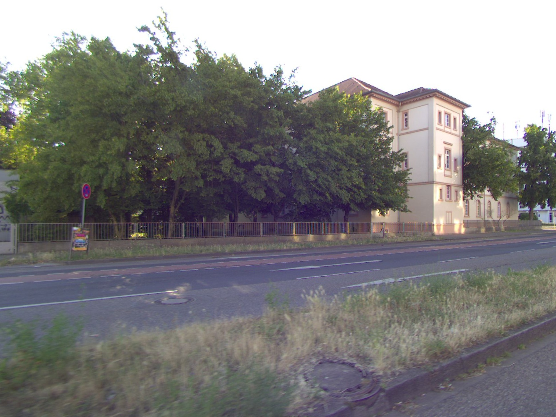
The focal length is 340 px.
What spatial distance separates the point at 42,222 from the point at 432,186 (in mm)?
29661

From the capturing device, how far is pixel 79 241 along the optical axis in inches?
546

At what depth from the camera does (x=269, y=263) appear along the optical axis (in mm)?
11158

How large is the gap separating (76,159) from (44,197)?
8.50 ft

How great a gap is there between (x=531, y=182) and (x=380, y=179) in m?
40.9

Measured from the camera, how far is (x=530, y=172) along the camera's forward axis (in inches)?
1853

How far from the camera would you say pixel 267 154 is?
18.7 m

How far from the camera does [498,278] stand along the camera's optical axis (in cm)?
644

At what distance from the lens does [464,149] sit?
34.3 m

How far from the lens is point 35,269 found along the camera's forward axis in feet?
36.3

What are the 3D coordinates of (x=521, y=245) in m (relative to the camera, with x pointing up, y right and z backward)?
(-1.82, 12.43, -16.90)

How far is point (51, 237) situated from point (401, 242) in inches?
759

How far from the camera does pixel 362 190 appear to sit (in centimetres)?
2384

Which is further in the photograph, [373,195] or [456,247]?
[373,195]

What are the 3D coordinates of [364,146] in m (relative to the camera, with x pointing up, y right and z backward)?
(4.19, 6.03, -23.67)

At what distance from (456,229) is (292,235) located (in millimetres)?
20487

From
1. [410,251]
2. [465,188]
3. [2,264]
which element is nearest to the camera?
[2,264]

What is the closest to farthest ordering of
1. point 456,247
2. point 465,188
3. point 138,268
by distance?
1. point 138,268
2. point 456,247
3. point 465,188

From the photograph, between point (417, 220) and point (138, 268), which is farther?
point (417, 220)

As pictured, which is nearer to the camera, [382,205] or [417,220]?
[382,205]

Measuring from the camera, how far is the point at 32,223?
18230 millimetres

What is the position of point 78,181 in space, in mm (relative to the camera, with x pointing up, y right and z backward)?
(1087, -8348, -14775)

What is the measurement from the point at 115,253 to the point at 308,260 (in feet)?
26.4
